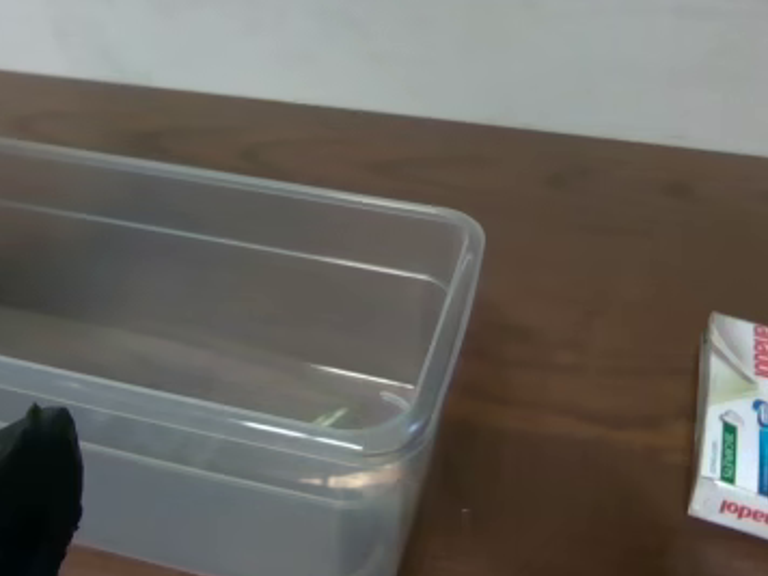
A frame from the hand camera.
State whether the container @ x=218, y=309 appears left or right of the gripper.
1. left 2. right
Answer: 1
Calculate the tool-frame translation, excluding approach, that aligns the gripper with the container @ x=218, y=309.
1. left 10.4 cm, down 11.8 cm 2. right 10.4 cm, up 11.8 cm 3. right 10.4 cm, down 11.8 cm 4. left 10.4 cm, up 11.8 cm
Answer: 1
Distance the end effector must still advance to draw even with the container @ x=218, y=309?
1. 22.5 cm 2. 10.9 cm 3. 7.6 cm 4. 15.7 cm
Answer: 1
